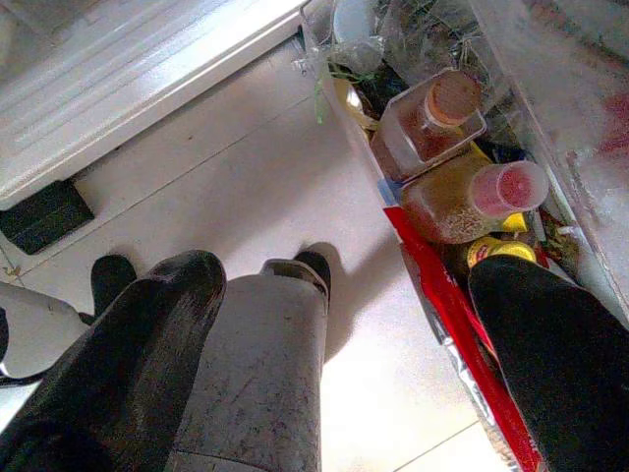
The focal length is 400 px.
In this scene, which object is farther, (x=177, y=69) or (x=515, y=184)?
(x=177, y=69)

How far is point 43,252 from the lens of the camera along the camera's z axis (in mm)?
630

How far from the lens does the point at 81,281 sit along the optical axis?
2.078 ft

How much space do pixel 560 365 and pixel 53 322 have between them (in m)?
0.427

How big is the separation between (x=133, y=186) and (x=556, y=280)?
64.3cm

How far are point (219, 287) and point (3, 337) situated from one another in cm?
31.0

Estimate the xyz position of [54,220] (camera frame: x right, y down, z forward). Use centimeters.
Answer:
(-39.7, -1.7, 60.2)

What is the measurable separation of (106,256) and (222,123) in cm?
27.9

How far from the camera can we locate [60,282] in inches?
24.97

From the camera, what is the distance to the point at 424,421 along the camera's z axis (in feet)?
2.088

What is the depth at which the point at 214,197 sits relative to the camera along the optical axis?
0.627 metres

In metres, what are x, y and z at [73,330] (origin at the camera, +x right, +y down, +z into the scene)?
(-0.236, 0.097, 0.387)

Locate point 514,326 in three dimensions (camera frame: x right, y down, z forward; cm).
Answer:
(4.1, 2.0, 8.2)

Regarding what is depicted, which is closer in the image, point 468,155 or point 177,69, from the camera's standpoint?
point 468,155

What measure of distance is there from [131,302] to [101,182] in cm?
63.3

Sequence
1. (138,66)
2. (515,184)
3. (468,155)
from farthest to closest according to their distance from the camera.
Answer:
(138,66) > (468,155) > (515,184)

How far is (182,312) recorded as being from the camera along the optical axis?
75mm

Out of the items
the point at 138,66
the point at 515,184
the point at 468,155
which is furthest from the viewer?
the point at 138,66

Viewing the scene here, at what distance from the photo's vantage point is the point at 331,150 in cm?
62.0

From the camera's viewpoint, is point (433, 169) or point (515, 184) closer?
point (515, 184)

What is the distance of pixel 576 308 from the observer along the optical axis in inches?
2.80

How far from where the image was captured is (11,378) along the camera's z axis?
326 millimetres

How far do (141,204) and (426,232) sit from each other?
0.467 m
